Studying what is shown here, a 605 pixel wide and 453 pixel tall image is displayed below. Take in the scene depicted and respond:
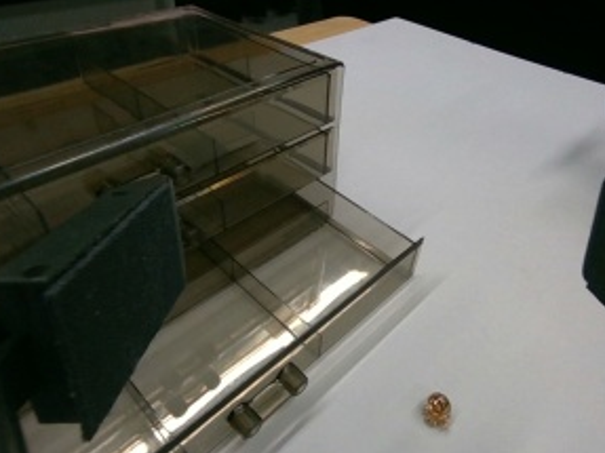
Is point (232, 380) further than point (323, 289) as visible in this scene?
No

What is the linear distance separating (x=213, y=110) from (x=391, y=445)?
6.28 inches

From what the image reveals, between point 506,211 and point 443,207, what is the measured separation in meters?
0.045

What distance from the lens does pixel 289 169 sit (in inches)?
9.84

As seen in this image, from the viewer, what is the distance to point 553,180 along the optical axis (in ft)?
1.121

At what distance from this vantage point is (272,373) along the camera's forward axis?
0.631ft

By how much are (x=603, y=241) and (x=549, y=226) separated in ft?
0.798

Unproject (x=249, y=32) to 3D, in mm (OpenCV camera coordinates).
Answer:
(-30, -112, 265)

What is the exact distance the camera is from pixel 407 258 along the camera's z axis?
240 millimetres

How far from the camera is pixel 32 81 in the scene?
25.6cm

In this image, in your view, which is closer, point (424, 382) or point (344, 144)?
point (424, 382)

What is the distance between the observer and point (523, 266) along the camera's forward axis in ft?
0.889

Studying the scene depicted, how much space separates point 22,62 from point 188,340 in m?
0.168

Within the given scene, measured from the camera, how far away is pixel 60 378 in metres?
0.066

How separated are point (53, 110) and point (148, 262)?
0.729 feet

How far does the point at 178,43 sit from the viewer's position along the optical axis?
298 mm

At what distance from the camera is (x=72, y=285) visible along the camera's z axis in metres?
0.064

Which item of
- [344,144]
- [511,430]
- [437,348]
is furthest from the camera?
[344,144]

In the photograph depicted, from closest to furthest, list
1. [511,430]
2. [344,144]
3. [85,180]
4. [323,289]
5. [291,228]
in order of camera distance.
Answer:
[85,180], [511,430], [323,289], [291,228], [344,144]

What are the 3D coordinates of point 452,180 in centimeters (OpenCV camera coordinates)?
(11.5, -3.6, 34.1)

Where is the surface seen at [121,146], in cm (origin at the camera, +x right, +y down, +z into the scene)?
(-6.5, -2.9, 17.3)

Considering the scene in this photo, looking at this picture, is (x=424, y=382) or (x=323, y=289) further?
(x=323, y=289)

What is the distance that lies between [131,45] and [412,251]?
8.10 inches
